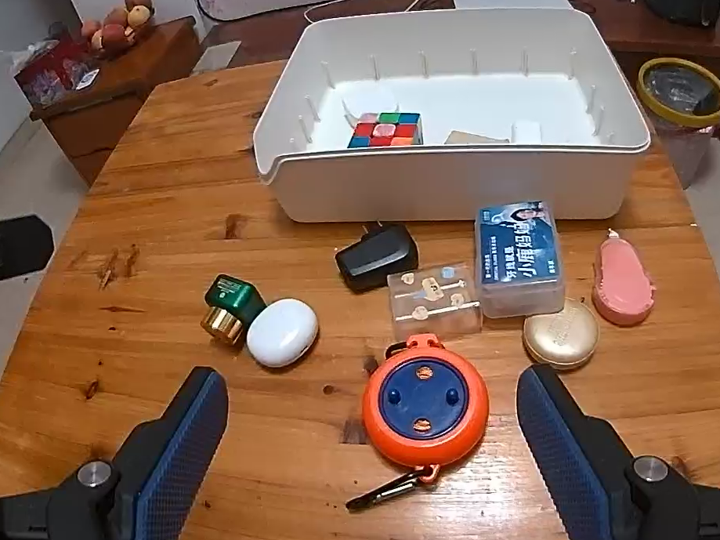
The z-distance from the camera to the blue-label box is 30.8 cm.
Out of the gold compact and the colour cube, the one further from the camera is the colour cube.
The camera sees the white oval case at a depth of 33.0 cm.
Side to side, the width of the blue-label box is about 5.7 cm.
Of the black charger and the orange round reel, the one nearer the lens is the orange round reel.
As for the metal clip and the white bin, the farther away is the white bin.
